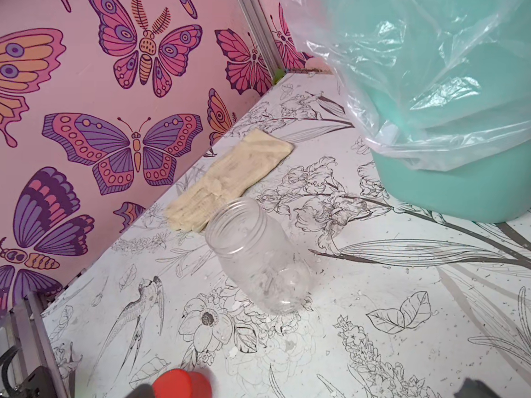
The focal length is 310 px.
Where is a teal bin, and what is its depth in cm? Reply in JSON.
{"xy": [488, 190], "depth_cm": 30.0}
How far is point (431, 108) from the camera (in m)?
0.232
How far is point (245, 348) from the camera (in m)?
0.362
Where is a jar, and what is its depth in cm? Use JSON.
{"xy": [261, 259], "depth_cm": 30.1}
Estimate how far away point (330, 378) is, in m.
0.307
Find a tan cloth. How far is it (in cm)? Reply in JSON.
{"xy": [255, 156], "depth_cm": 59.0}
